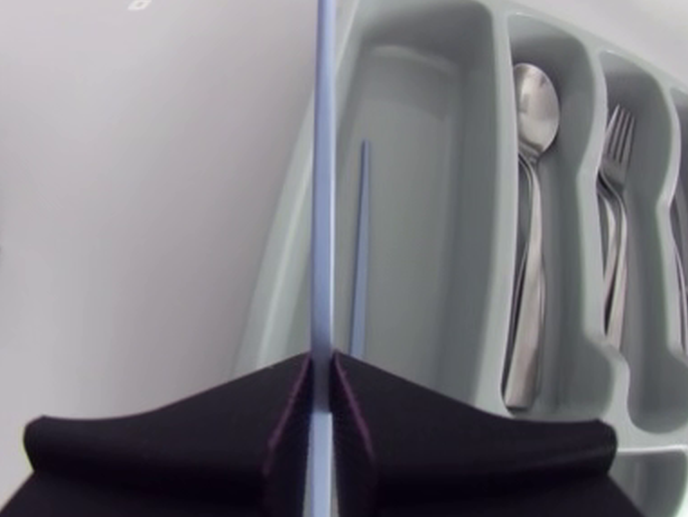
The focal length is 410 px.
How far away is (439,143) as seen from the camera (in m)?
0.224

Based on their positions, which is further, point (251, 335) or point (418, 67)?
point (418, 67)

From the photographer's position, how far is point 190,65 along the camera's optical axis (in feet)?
0.781

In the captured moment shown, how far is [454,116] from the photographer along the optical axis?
0.755 ft

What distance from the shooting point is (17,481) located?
0.139m

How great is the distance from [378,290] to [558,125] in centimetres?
15.6

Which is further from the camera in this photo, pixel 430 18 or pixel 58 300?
pixel 430 18

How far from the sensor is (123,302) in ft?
0.594

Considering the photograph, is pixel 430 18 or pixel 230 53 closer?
pixel 430 18

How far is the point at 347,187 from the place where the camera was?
0.209 m

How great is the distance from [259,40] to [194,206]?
13.4cm

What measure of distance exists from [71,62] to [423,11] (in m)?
0.258

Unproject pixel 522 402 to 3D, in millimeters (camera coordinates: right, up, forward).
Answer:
(85, -68, 173)

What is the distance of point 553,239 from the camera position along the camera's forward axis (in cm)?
20.4

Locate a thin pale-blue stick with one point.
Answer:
[322,167]

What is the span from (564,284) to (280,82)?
20.1 cm

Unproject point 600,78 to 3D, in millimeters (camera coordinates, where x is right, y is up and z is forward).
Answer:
(152, 105, 191)

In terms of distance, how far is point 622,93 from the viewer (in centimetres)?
21.5
